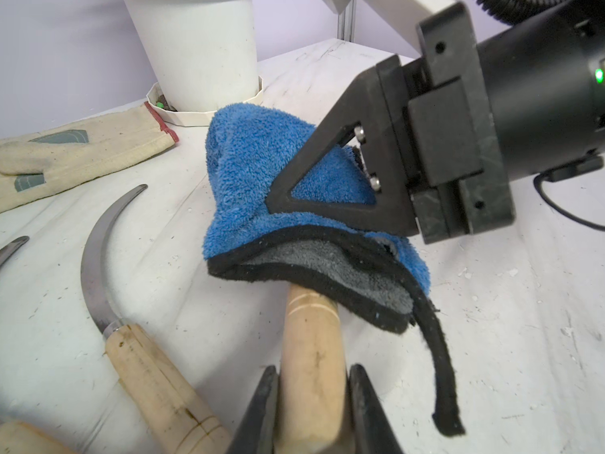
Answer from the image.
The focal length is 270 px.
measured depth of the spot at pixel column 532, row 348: 163 mm
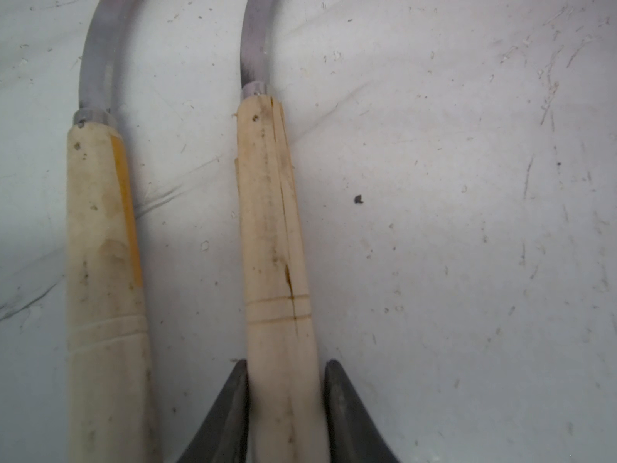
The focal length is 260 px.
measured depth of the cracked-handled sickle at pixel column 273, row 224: 92 mm
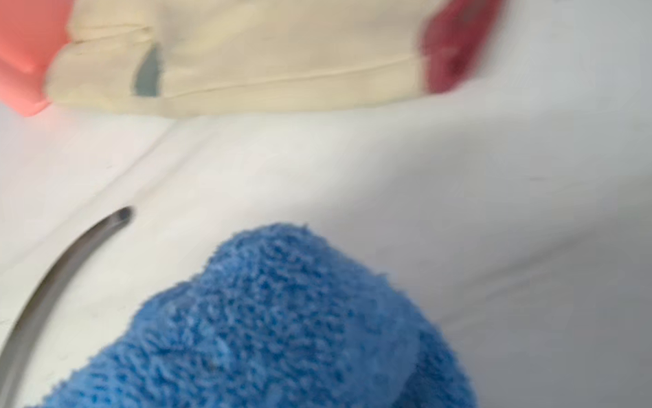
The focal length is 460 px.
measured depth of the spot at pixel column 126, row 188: 220 mm
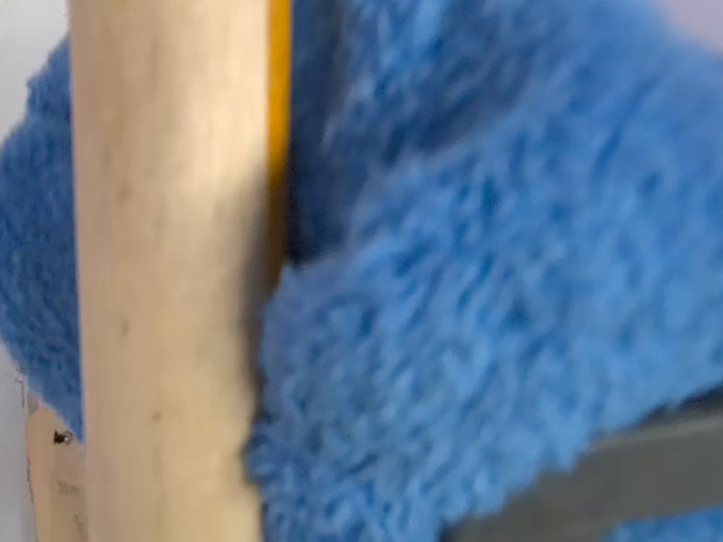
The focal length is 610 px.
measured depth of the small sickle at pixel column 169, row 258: 53 mm
